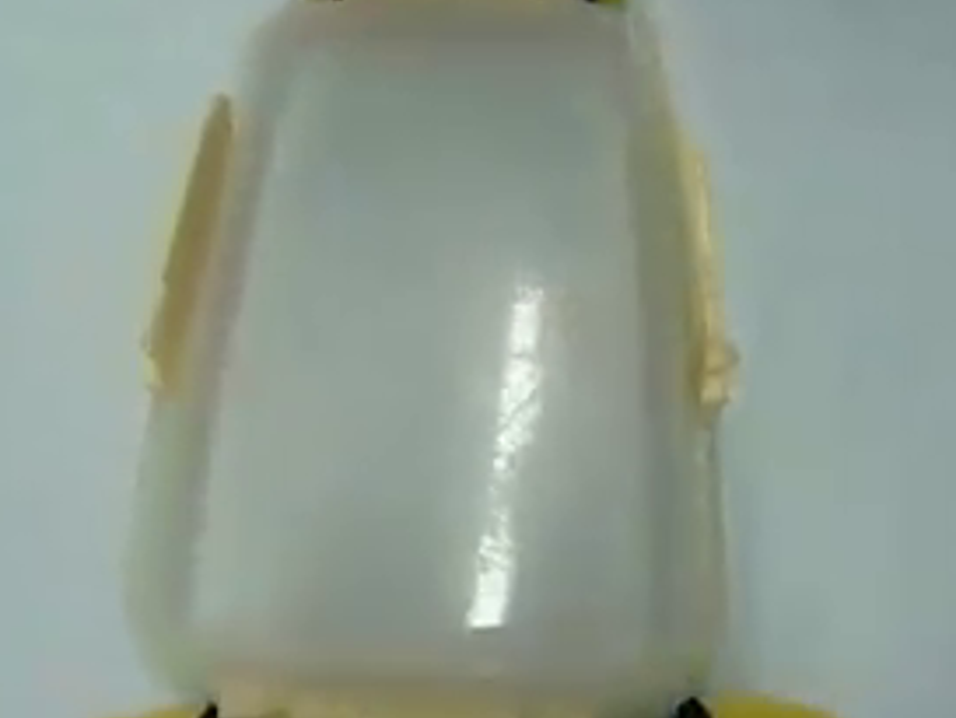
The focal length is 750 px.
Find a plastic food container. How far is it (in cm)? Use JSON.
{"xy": [425, 551], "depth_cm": 12.9}
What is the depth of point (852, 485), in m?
0.141
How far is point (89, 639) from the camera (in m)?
0.134
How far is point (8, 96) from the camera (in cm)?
20.3
